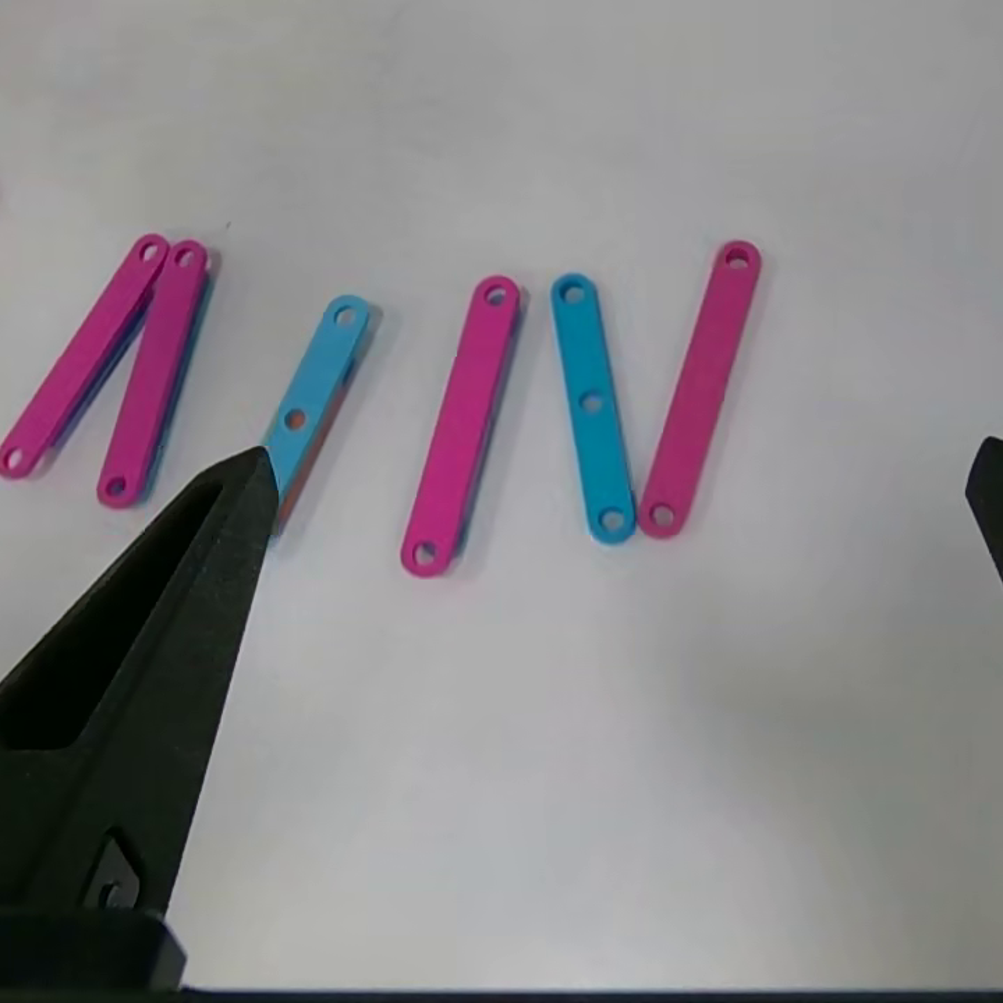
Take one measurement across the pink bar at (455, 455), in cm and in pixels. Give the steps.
Physical size ~ 12.8 cm
Opposite edges: (422, 576), (505, 278)
Apparent size = sqrt((505 - 422)**2 + (576 - 278)**2) = 309 px
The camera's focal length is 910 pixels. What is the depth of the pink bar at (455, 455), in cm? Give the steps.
Depth = focal length * physical size / apparent size = 910 * 12.8 / 309 = 37.7 cm
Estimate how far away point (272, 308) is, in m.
0.407
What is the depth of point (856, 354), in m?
0.347
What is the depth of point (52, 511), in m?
0.395
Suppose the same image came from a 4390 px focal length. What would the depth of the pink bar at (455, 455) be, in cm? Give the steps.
Depth = focal length * physical size / apparent size = 4390 * 12.8 / 309 = 181.9 cm
